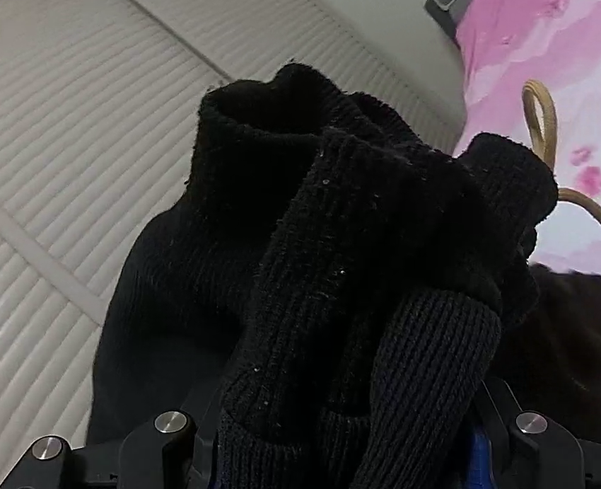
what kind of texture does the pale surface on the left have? ridged, with parallel lines
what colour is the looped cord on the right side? the looped cord is tan.
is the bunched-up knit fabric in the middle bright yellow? no, it's black
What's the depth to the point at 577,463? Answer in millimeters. 57 millimetres
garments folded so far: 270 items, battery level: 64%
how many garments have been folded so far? 270 items
